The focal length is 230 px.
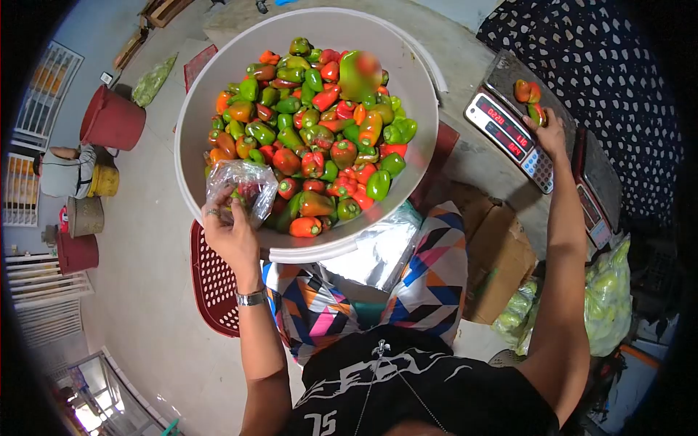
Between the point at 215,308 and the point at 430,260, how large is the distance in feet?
2.398

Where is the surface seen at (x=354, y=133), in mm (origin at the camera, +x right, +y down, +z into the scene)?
(15, -180, 462)

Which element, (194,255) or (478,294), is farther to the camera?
(478,294)

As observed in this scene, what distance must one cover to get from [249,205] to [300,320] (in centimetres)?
28.1

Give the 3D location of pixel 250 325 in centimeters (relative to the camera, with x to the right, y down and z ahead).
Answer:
(-15.7, 17.7, 30.9)

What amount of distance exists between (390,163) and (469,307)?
2.229 feet

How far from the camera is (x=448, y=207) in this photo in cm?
51.7

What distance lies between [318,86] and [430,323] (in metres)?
0.596

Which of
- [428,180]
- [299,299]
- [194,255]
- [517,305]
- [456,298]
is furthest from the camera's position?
[517,305]

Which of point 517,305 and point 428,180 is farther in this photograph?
point 517,305

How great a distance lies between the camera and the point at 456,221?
1.618 feet

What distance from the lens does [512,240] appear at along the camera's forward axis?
70.9cm

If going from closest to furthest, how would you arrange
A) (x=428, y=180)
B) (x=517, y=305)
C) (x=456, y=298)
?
(x=456, y=298) < (x=428, y=180) < (x=517, y=305)

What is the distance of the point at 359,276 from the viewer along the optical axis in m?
0.548

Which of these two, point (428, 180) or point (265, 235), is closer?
point (265, 235)

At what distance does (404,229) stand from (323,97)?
1.179ft

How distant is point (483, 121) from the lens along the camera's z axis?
1.477 ft

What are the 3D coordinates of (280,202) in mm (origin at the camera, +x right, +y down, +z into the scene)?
(-145, -29, 469)

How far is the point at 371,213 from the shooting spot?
460mm

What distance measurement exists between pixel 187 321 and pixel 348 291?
1057 millimetres

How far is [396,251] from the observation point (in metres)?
0.523

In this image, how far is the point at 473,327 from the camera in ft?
2.793

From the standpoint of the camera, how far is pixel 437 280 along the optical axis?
1.467 feet
